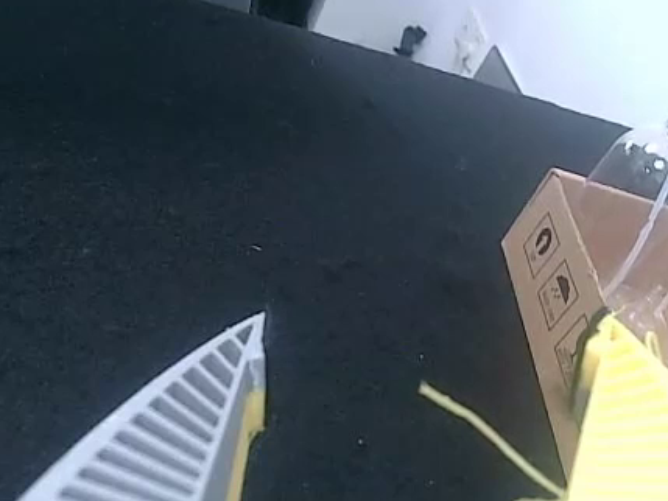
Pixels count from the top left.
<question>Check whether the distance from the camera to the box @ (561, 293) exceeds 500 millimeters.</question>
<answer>Nope.</answer>
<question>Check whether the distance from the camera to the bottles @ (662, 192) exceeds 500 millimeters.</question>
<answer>Nope.</answer>
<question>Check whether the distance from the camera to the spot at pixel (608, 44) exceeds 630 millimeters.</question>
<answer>Yep.</answer>
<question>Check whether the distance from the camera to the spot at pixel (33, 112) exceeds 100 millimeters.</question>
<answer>Yep.</answer>
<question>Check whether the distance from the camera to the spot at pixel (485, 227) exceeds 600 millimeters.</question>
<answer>Nope.</answer>
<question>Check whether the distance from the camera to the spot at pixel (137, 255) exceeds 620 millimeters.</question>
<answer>Nope.</answer>
